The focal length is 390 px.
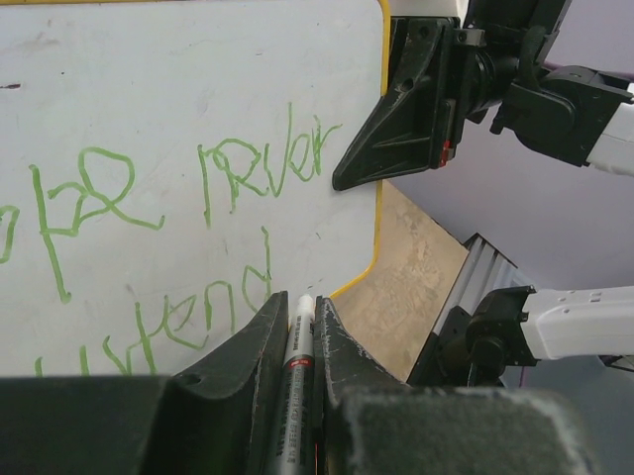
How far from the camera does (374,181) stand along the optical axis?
294 mm

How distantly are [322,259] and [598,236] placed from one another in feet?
1.813

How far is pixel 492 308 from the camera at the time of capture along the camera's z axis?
0.438 metres

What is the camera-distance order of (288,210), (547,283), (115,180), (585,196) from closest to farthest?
(115,180), (288,210), (585,196), (547,283)

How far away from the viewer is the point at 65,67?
14.1 cm

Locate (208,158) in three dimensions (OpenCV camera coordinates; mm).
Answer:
(-58, -41, 193)

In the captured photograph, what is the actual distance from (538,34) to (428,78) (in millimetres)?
97

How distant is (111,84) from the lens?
15.3 cm

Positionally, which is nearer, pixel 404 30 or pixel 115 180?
pixel 115 180

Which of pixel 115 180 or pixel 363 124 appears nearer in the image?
pixel 115 180

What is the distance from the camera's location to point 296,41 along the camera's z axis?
0.672 ft

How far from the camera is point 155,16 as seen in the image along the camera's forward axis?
0.156m

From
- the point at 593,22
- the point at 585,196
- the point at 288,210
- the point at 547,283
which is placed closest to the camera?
the point at 288,210

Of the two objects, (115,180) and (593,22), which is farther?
(593,22)

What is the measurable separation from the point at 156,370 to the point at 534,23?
1.143 feet

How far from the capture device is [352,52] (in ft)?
0.768

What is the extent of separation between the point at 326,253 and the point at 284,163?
0.082 metres

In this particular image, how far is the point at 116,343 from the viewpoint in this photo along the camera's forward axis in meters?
0.193

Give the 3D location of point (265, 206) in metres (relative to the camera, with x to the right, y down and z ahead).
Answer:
(-0.034, -0.020, 0.229)

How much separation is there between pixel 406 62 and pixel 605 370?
2.240 feet

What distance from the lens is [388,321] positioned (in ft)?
1.735

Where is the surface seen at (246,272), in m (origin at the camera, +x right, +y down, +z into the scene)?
(-0.047, 0.020, 0.236)

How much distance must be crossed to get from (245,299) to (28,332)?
0.111 metres
